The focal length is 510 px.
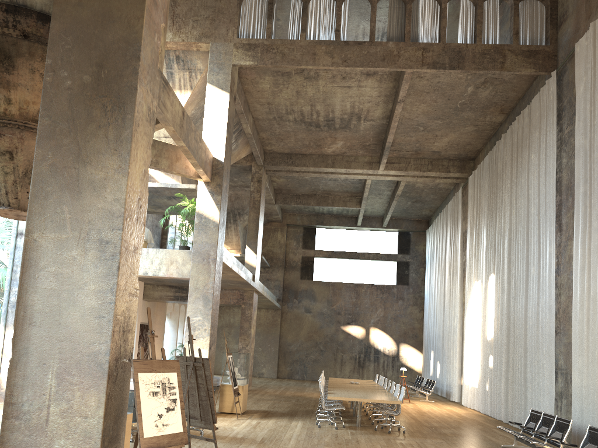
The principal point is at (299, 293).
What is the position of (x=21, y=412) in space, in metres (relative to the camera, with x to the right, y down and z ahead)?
(-2.89, 1.25, 5.36)

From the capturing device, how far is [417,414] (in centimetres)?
1548

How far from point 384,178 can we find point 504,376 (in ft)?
32.3

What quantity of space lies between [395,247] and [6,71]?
170ft

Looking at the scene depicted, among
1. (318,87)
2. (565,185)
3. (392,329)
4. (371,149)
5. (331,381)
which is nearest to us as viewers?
(565,185)

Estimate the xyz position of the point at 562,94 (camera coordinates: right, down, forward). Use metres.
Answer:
(6.20, -4.68, 12.09)

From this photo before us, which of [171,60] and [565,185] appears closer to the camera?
[565,185]

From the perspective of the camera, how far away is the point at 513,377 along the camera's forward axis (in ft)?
45.2

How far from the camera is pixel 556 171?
12173 mm

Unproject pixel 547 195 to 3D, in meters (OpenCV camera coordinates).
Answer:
(5.90, -2.32, 12.18)

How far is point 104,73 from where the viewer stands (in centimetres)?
573

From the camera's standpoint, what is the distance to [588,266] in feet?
32.7

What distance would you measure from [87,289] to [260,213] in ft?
49.2

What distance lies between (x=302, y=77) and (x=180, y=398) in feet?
37.6

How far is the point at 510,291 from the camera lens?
14437 mm

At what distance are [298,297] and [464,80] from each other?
16.8 m

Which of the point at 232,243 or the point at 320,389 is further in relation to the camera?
the point at 232,243

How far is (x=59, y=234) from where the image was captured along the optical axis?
18.2 ft

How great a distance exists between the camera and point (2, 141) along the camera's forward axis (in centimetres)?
787

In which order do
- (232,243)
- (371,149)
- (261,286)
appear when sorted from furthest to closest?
(232,243) > (261,286) > (371,149)

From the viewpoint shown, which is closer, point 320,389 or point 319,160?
point 320,389

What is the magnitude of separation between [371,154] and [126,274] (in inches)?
622

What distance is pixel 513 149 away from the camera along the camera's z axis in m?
14.8
